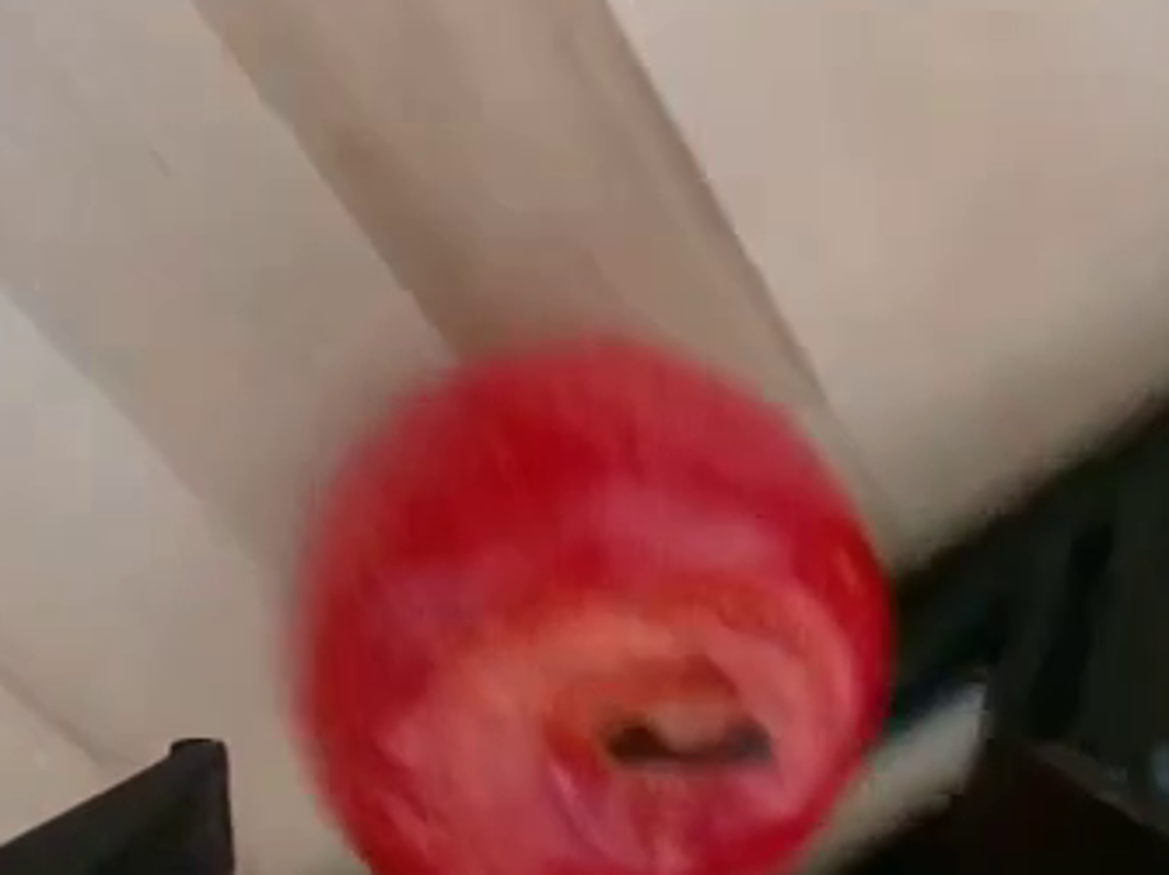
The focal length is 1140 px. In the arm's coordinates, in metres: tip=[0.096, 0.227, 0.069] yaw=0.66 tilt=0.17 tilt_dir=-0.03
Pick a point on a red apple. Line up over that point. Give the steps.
Red apple: pixel (593, 642)
Where the gripper would land: (593, 649)
Offset right in the image: about 0.000 m
Offset up in the image: about 0.000 m
Image right, in the arm's axes = (cos(yaw), sin(yaw)) = (cos(0.66), sin(0.66)) = (0.790, 0.613)
Image up, in the arm's axes = (-sin(yaw), cos(yaw)) = (-0.613, 0.790)
Move = offset right * image right + offset up * image up = 0.000 * (0.790, 0.613) + 0.000 * (-0.613, 0.790) = (0.000, 0.000) m
Goal = tip + move = (0.096, 0.227) + (0.000, 0.000) = (0.096, 0.227) m
Length of the move = sqrt(0.000^2 + 0.000^2) = 0.000 m
Lined up before the move (within 0.02 m)? 0.000 < 0.02, so yes
